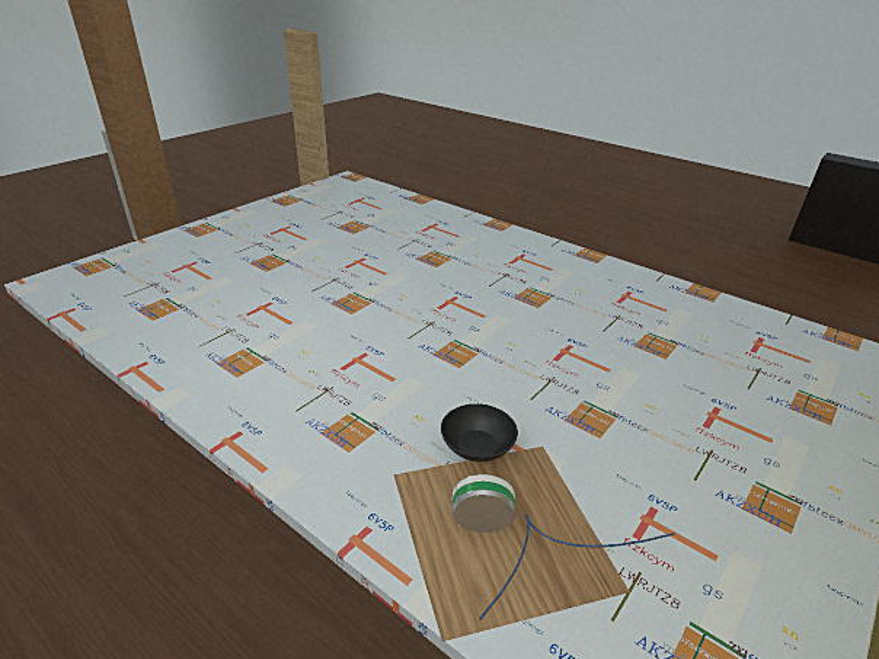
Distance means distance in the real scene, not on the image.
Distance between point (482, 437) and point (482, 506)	19.3 cm
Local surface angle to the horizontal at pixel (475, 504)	90°
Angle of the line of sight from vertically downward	56°
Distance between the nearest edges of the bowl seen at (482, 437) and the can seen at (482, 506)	7.3 cm
